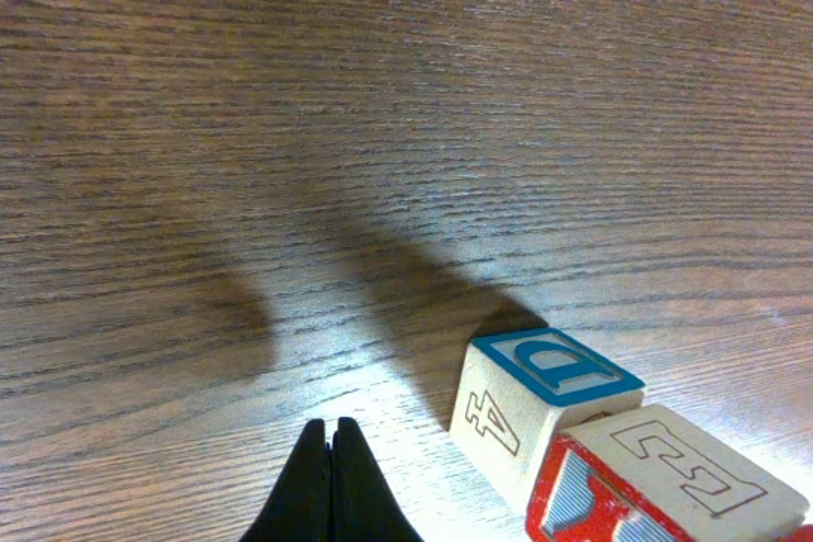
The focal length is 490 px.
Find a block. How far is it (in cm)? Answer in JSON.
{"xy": [539, 384], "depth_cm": 10.8}
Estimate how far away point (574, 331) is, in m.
0.140
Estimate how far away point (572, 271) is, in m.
0.131
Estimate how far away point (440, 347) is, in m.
0.122
